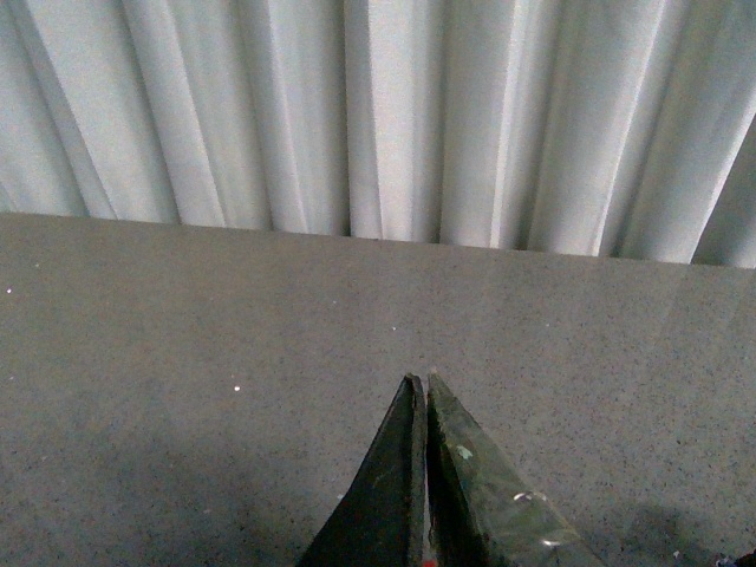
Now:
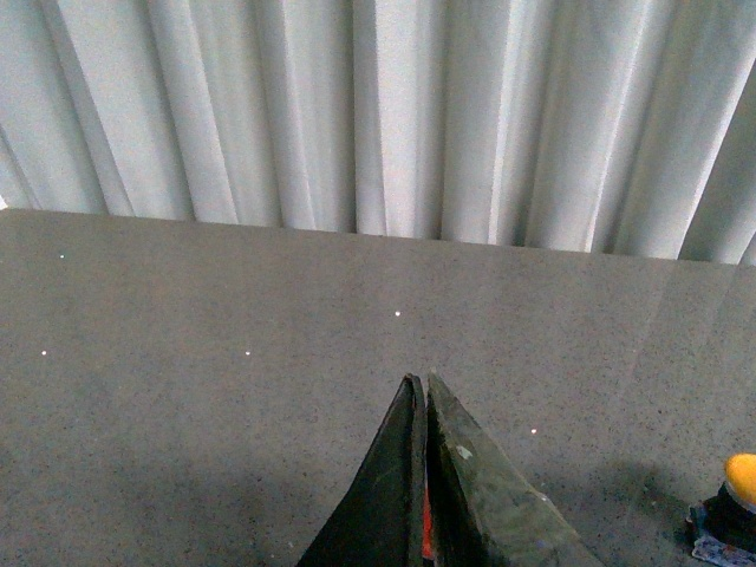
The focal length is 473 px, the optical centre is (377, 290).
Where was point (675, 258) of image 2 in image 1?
[688, 262]
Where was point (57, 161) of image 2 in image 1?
[32, 162]
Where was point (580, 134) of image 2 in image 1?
[589, 132]
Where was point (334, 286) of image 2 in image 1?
[327, 297]
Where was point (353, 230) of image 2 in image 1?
[348, 234]
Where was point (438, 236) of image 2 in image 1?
[437, 240]
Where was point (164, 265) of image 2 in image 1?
[147, 274]
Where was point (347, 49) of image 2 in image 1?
[338, 41]
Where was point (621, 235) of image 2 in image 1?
[632, 238]
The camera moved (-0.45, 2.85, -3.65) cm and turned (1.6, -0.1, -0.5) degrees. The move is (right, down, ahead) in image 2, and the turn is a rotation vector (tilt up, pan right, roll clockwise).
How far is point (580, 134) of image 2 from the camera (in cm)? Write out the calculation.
Same point in image 1: (589, 132)
Lens distortion: small
With the camera's turn undone = (589, 132) rotated by (-1.6, 0.1, 0.5) degrees = (589, 148)
Shift in y = 148 - 134 = 14 px
Pixels from centre = 148 - 290 = -142 px
Depth = (focal length · move down - pixels from centre · move ahead) / shift = (473 · 2.85 - (-142) · (-3.65)) / 14 = (1348.05 - 518.3) / 14 = 829.75 / 14 = 59.3 cm
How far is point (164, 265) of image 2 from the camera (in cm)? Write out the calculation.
Same point in image 1: (147, 274)
Lens distortion: small
With the camera's turn undone = (147, 274) rotated by (-1.6, 0.1, 0.5) degrees = (148, 285)
Shift in y = 285 - 265 = 20 px
Pixels from centre = 285 - 290 = -5 px
Depth = (focal length · move down - pixels from centre · move ahead) / shift = (473 · 2.85 - (-5) · (-3.65)) / 20 = (1348.05 - 18.25) / 20 = 1329.8 / 20 = 66.5 cm
